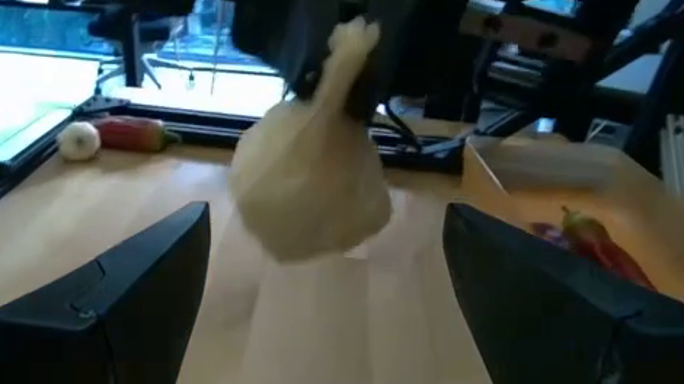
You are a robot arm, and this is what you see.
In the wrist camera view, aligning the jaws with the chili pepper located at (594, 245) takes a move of 10.8 in right and 7.4 in down.
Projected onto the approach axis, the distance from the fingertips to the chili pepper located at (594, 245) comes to 11.1 in.
